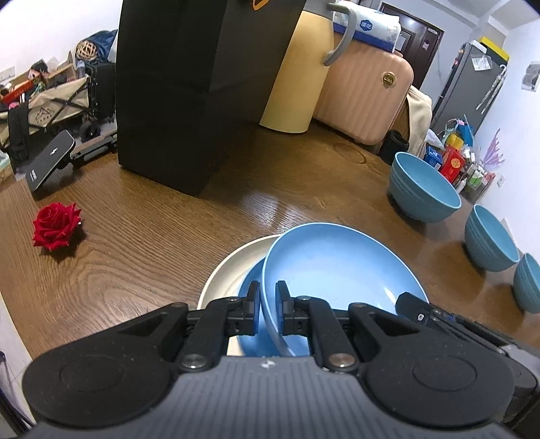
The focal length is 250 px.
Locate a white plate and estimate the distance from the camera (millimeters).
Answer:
[230, 267], 213 millimeters

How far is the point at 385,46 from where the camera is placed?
15.05 inches

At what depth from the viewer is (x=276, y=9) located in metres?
0.221

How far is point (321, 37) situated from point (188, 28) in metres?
0.290

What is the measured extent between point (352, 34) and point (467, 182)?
1887 mm

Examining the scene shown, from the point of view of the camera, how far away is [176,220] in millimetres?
262

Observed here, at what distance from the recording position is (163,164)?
27.1 cm

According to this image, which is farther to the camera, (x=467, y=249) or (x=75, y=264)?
(x=467, y=249)

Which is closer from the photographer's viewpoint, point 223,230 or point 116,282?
point 116,282

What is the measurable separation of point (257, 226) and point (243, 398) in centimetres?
24.4

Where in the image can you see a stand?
(51,160)

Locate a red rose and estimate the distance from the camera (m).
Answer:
(56, 225), 0.176 m

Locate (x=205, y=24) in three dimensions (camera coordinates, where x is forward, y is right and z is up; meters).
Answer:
(0.156, -0.054, 0.169)

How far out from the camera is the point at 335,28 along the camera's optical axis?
1.295ft

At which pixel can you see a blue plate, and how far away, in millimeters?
(341, 263), 209 millimeters

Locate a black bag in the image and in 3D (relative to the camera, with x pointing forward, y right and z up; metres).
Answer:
(199, 84), at (0.198, -0.064, 0.128)

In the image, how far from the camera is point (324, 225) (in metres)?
0.205

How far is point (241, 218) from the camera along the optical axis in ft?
0.948

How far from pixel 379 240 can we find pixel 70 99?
1.942 metres

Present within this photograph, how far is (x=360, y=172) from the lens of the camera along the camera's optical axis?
0.453 meters

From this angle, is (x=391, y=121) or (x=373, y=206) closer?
(x=373, y=206)

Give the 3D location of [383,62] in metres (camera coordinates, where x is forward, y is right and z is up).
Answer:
(0.405, 0.238, 0.341)
